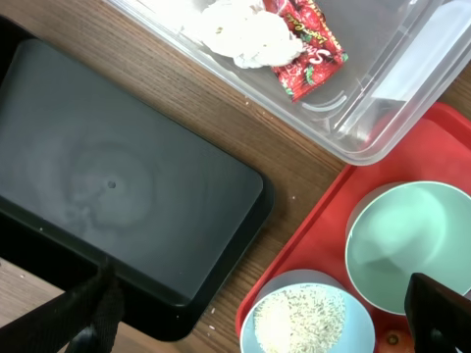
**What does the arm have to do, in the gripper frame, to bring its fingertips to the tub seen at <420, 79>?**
The TCP reaches the tub seen at <420, 79> after a tool-frame translation of 0.097 m to the right, 0.041 m up and 0.131 m forward.

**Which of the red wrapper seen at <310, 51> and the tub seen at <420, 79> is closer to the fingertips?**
The tub sits closer.

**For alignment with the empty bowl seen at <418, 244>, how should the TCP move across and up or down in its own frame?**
The gripper should go 0.152 m to the right and 0.123 m down.

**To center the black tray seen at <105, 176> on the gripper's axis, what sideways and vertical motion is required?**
To line the gripper up with the black tray seen at <105, 176> in its own frame, it should move 0.149 m to the left and 0.059 m down.

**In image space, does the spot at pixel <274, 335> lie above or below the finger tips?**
The spot at pixel <274, 335> appears below the finger tips in the photo.

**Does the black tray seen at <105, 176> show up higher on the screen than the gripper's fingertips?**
Yes.

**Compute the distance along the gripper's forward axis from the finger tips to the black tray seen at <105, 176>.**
About 0.197 m along the axis.

